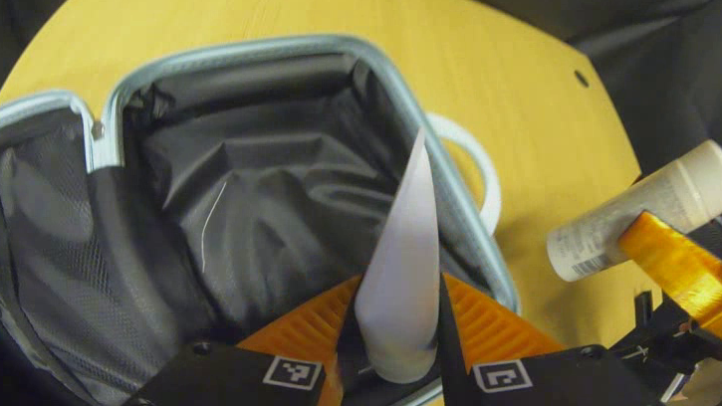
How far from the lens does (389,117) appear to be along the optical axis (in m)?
0.231

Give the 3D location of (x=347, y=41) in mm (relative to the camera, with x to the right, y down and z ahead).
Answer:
(-14, -140, 216)

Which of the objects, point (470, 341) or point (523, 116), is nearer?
point (470, 341)

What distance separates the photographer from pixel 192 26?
0.264 metres

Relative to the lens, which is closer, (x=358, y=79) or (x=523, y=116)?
(x=358, y=79)

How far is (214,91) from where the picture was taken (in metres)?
0.200

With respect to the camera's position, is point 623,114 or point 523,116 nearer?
point 523,116

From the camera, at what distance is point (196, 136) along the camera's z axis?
208 millimetres

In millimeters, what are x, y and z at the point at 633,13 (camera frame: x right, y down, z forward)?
(629, -471, 398)

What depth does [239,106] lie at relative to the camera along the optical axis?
8.63 inches

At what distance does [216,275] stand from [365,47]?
0.726ft

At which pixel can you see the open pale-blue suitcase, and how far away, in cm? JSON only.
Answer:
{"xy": [211, 184], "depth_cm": 21.4}

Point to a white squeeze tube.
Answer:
(401,265)

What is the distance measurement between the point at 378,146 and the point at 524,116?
0.979ft

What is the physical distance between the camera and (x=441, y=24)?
0.417 metres

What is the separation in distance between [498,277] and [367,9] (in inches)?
16.11

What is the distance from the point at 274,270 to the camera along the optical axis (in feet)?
0.703

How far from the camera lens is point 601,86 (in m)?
0.610

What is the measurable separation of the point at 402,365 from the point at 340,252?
0.423 feet
